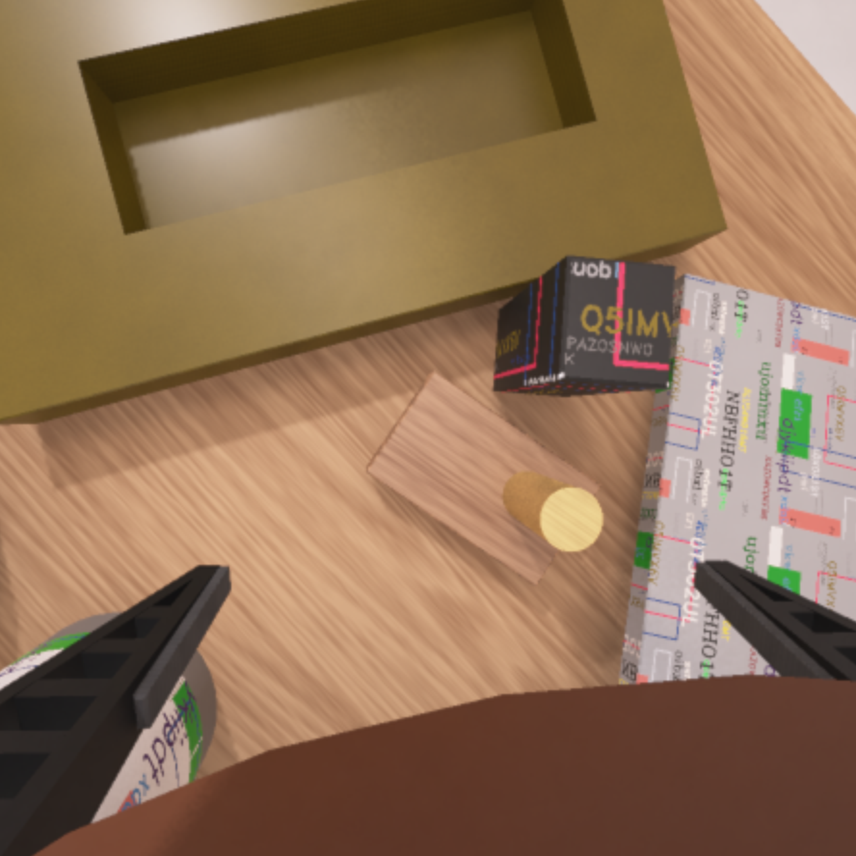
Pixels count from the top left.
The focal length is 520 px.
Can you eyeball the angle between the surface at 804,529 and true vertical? about 81 deg
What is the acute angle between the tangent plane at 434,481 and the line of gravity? about 90 deg
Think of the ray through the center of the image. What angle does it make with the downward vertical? about 7 deg
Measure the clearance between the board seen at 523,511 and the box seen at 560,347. about 7 mm
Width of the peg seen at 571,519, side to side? about 15 mm
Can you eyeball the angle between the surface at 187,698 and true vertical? about 0 deg
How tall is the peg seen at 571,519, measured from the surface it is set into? about 35 mm
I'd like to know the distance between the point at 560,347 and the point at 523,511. about 46 mm
